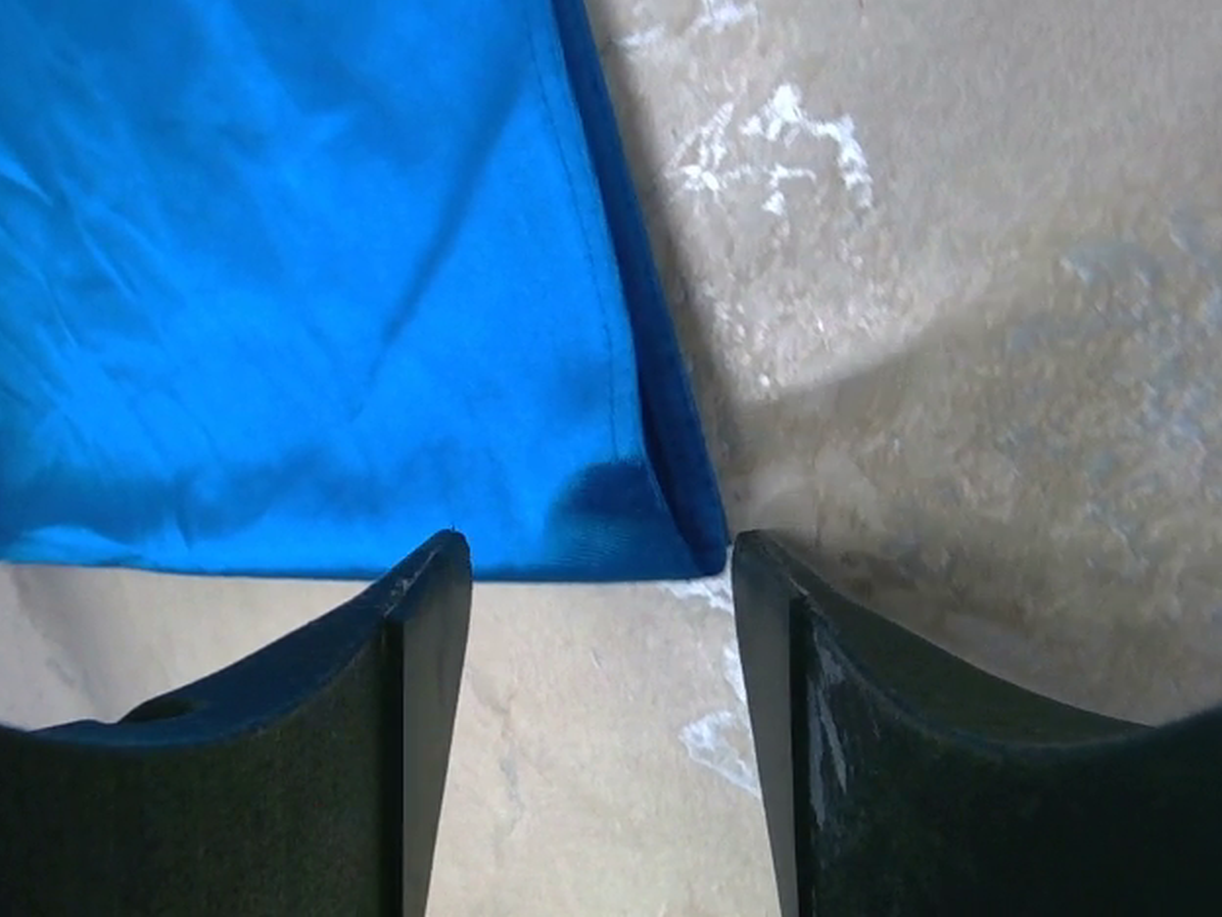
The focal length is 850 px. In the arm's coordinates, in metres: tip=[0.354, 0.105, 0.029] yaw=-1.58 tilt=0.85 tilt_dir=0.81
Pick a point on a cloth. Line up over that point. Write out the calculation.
Cloth: pixel (251, 232)
Spot straight below the gripper: (654, 519)
Offset right in the image ≈ -0.129 m
Offset up in the image ≈ 0.046 m
Image right, in the arm's axes = (cos(yaw), sin(yaw)) = (cos(-1.58), sin(-1.58)) = (-0.009, -1.000)
Image up, in the arm's axes = (-sin(yaw), cos(yaw)) = (1.000, -0.009)
Move = offset right × image right + offset up × image up = -0.129 × (-0.009, -1.000) + 0.046 × (1.000, -0.009) = (0.047, 0.129) m
Target = tip + move = (0.354, 0.105) + (0.047, 0.129) = (0.401, 0.234) m
Length of the move = √(0.047² + 0.129²) = 0.137 m
Lined up before the move (within 0.02 m)? 0.137 ≥ 0.02, so no
